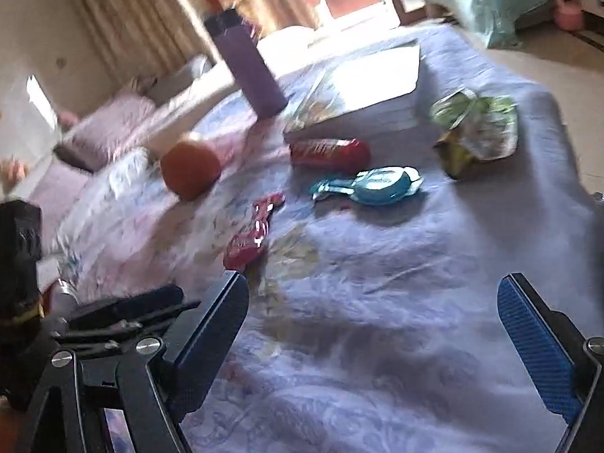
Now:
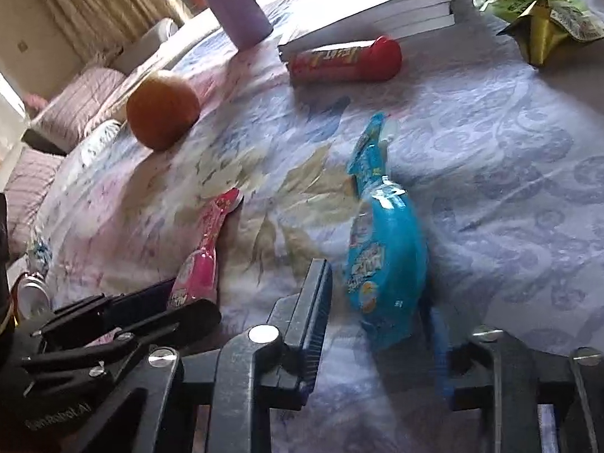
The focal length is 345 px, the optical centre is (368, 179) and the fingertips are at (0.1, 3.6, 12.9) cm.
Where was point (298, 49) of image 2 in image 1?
[296, 138]
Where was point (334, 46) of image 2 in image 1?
[321, 141]
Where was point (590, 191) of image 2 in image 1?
[450, 279]
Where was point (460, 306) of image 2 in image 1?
[351, 340]
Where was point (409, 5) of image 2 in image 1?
[384, 109]
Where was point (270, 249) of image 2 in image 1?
[255, 290]
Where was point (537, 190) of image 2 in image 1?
[416, 274]
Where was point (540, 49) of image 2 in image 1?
[455, 165]
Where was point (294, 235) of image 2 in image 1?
[271, 284]
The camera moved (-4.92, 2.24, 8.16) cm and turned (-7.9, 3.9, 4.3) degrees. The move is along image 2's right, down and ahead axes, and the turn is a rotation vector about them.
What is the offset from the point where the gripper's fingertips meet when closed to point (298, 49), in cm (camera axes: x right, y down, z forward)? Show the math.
In image 1: (296, 138)
Lens distortion: too large to triangulate
Depth ≈ 29.0 cm
Right of the camera ≈ -6.3 cm
Down from the camera ≈ -11.7 cm
Offset = (right, down, depth) - fingertips = (-6.3, -11.7, 29.0) - (0.1, 3.6, 12.9) = (-6.4, -15.3, 16.1) cm
If I closed now, would that point be between the fingertips? no
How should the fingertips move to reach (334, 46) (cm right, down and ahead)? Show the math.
In image 1: (321, 141)
Lens distortion: too large to triangulate
Depth ≈ 24.9 cm
Right of the camera ≈ -2.6 cm
Down from the camera ≈ -10.1 cm
Offset = (right, down, depth) - fingertips = (-2.6, -10.1, 24.9) - (0.1, 3.6, 12.9) = (-2.7, -13.7, 12.0) cm
If I closed now, would that point be between the fingertips? no
